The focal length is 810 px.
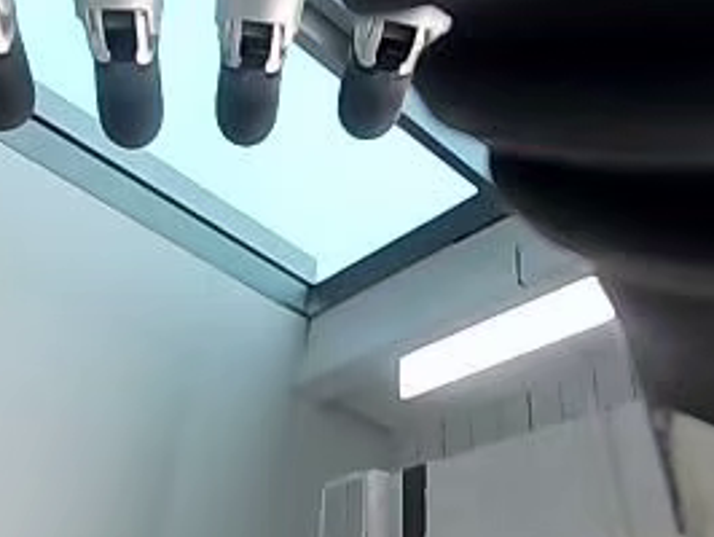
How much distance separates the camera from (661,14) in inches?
2.38

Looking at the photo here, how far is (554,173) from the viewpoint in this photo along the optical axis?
3.37 inches

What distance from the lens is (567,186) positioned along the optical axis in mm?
84

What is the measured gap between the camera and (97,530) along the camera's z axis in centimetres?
204.5

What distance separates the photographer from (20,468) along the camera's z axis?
1998mm

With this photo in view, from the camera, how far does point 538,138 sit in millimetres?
75
